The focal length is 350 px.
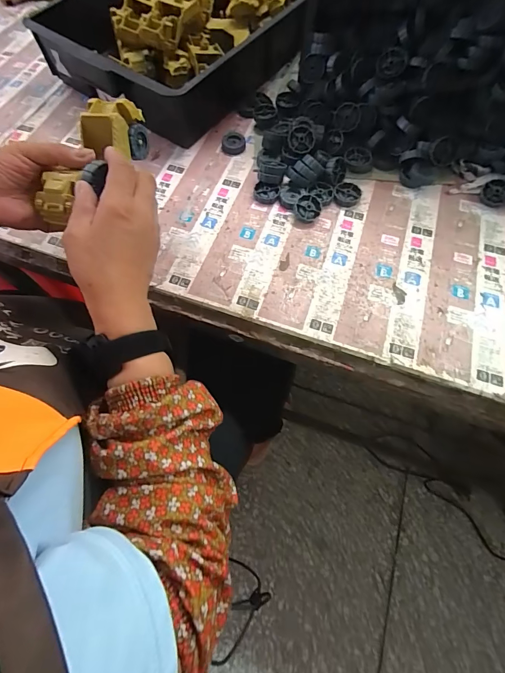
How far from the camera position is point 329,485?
1.016 metres

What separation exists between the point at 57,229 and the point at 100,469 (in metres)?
0.269

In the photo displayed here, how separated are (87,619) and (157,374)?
158mm

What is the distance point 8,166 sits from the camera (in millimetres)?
317

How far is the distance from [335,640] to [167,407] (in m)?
0.929

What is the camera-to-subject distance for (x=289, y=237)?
0.483 meters

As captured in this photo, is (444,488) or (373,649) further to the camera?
(444,488)

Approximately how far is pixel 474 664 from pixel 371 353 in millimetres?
919

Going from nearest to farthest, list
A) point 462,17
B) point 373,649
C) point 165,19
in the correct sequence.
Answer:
point 462,17 < point 165,19 < point 373,649

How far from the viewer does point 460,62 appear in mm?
462

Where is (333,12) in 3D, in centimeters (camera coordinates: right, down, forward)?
(14.1, -57.0, 57.1)

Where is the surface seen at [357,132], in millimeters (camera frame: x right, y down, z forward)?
(163, -322, 528)

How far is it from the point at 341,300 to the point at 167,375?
0.251 metres

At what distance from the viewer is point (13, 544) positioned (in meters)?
0.160

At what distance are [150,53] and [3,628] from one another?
759mm

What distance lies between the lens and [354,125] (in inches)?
20.26

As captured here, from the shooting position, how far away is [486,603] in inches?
36.33

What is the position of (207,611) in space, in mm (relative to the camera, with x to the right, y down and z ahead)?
(-31, 179, 245)

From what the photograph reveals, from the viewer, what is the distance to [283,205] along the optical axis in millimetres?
502

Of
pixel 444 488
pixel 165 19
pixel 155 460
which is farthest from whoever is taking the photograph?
pixel 444 488

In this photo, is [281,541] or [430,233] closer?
[430,233]

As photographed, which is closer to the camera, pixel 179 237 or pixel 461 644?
pixel 179 237

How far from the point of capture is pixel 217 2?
66.2 centimetres
